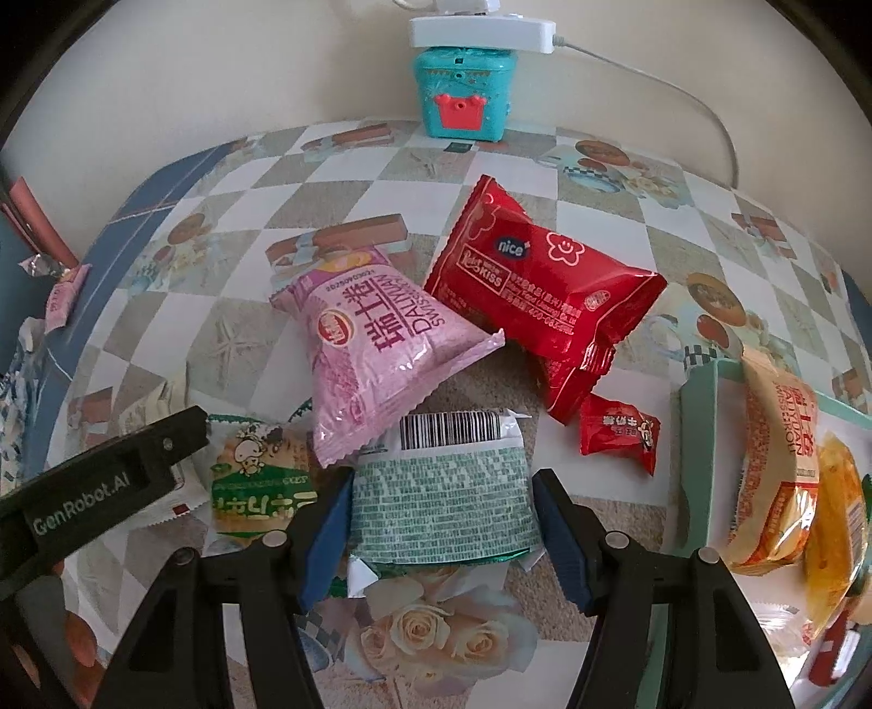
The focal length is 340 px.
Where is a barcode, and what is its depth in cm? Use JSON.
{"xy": [452, 431], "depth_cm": 11.0}
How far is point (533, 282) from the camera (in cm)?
10.0
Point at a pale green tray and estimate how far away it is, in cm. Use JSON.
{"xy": [703, 414], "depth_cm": 10.8}
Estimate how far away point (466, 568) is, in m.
0.114
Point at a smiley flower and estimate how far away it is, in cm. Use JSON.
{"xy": [545, 294], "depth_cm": 10.0}
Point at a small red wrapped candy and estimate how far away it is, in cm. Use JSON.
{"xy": [618, 430], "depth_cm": 11.9}
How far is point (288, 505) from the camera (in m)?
0.106
